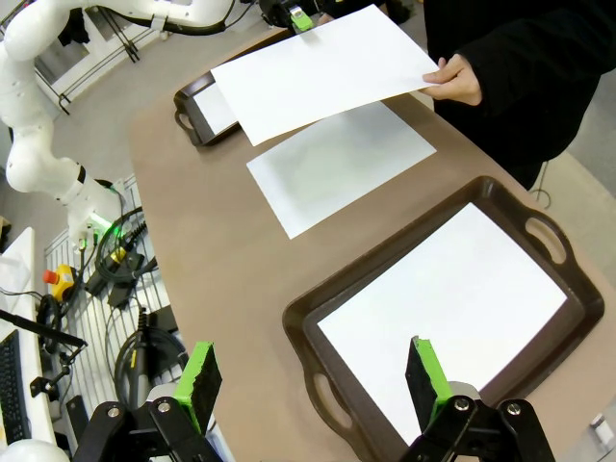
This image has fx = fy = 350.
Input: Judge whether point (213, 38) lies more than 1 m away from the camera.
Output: Yes
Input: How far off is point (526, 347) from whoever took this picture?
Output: ~0.379 m
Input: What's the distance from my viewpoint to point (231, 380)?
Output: ~0.477 m
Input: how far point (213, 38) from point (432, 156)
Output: ~2.951 m
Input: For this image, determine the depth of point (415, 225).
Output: ~0.484 m
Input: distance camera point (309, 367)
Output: ~0.433 m
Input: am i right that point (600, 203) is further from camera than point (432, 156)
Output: Yes
